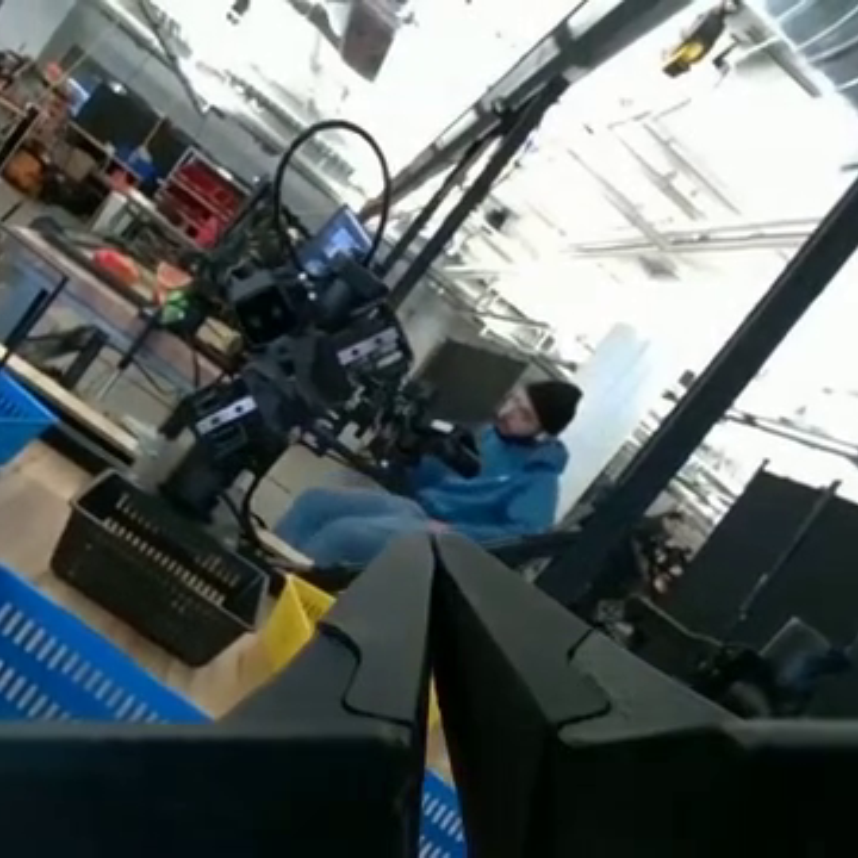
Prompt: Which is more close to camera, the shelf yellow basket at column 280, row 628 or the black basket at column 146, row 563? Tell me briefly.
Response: Pretty sure it's the black basket.

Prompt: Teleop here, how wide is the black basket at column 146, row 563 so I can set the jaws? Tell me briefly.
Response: Around 14.5 cm across.

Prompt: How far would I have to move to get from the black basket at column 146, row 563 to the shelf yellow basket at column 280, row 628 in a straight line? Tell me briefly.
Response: My estimate is 16.0 cm.

